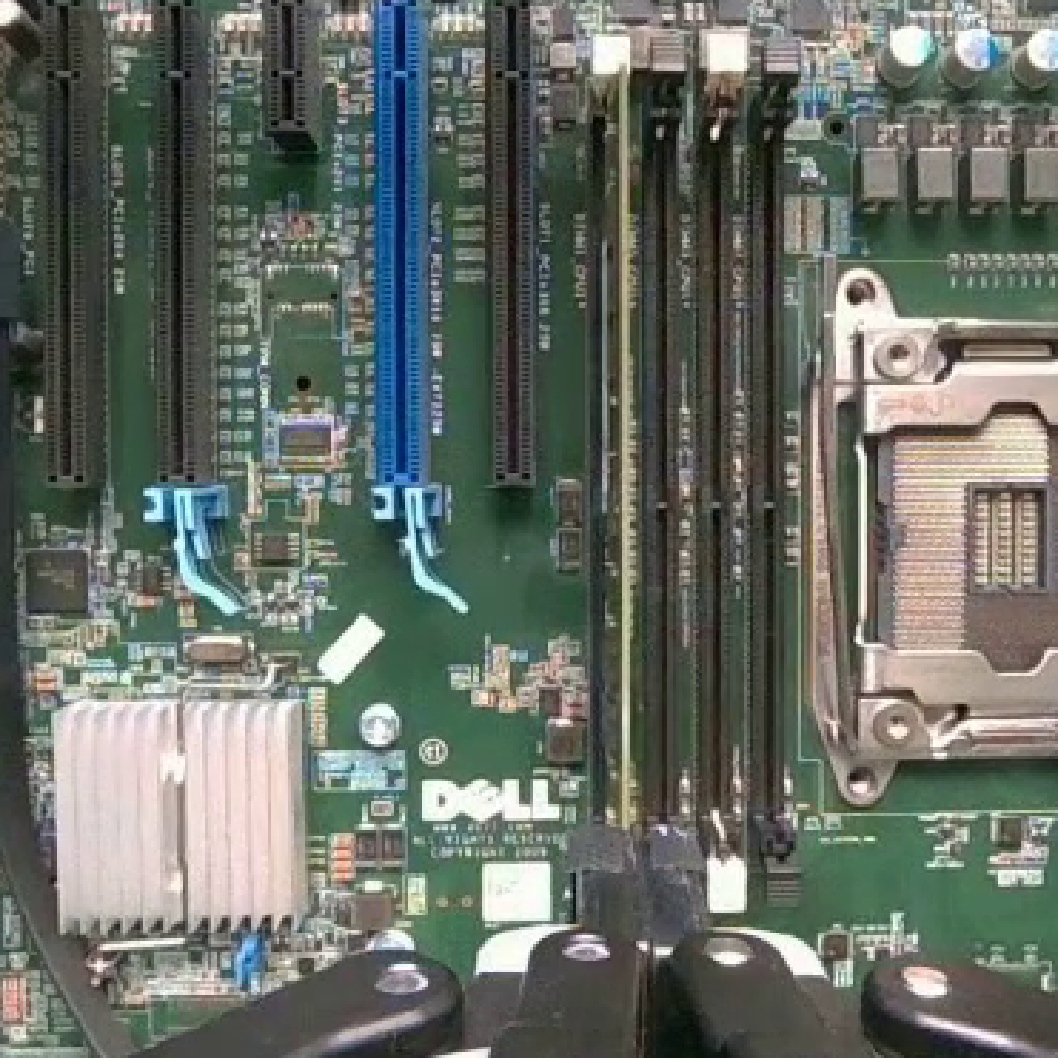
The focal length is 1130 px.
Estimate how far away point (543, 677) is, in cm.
21.7
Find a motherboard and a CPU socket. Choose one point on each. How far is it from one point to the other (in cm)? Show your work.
Motherboard: pixel (574, 397), depth: about 21.7 cm
CPU socket: pixel (1005, 497), depth: about 21.6 cm
Gap in the image plane: about 8.5 cm
Depth gap = 21.7 - 21.6 = 0.1 cm
Distance = sqrt(gap in the image plane^2 + depth gap^2) = sqrt(8.5^2 + 0.1^2) = 8.5 cm
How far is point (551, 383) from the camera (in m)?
0.217
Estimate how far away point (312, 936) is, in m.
0.217
